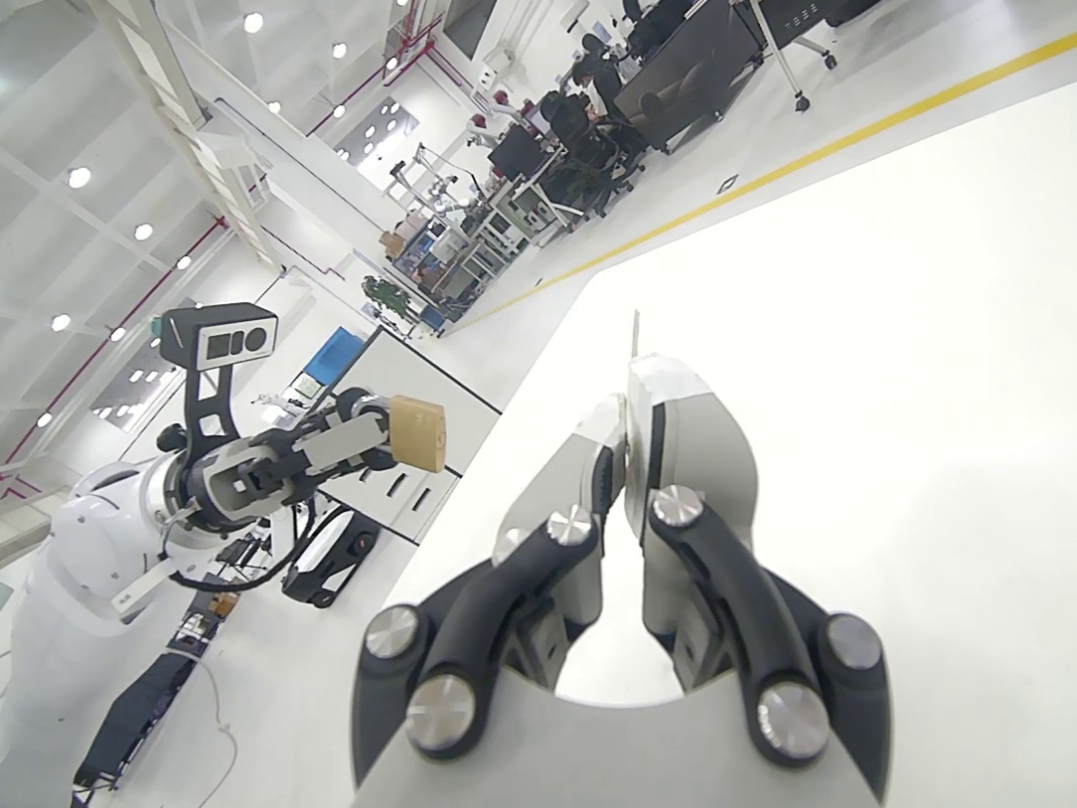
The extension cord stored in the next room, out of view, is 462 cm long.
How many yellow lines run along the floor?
Just one

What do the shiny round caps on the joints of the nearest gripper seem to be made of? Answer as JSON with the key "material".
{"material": "metal"}

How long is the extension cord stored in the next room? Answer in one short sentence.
The extension cord is 462 cm long.

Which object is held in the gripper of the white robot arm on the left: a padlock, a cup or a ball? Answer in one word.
Padlock

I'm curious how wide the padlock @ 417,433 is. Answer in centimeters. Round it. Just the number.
4

